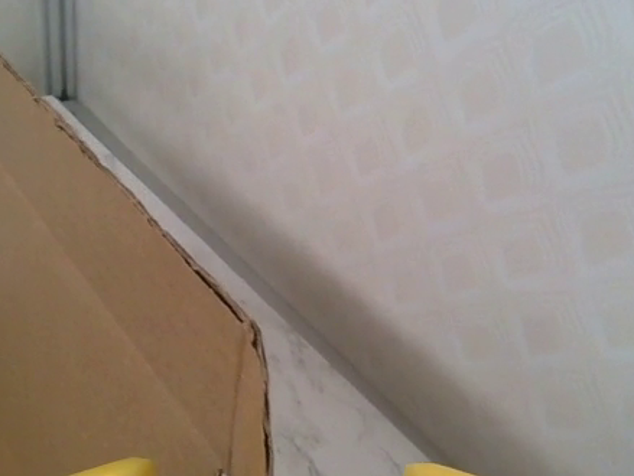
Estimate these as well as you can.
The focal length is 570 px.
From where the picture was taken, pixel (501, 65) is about 32 centimetres away.
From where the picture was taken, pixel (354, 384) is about 45 centimetres away.
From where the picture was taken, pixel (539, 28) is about 30 centimetres away.
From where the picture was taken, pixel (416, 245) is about 39 centimetres away.
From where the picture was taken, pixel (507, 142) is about 32 centimetres away.
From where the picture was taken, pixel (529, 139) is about 31 centimetres away.
